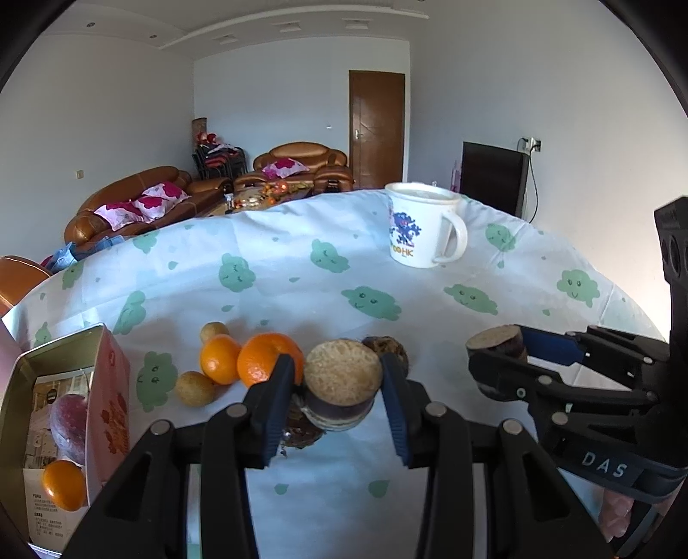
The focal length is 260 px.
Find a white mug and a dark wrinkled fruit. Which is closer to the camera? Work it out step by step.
White mug: at (424, 218), depth ≈ 28.7 cm
Dark wrinkled fruit: at (381, 344), depth ≈ 18.3 cm
Depths: 18.3 < 28.7
Closer: dark wrinkled fruit
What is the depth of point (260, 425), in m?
0.07
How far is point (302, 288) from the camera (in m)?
0.29
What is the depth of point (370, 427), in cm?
15.4
